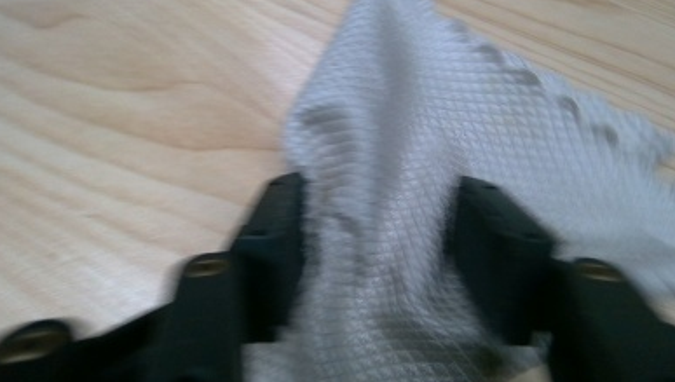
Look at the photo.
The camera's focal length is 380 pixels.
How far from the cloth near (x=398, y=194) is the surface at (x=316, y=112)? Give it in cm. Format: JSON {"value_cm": 3.0}
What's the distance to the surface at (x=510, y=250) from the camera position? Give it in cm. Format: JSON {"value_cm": 6.9}
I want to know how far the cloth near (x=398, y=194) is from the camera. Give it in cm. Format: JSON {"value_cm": 9.4}
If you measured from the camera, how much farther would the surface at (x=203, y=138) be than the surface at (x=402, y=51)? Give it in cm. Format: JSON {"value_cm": 2.2}
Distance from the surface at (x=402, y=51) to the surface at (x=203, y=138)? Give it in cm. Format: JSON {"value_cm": 6.9}
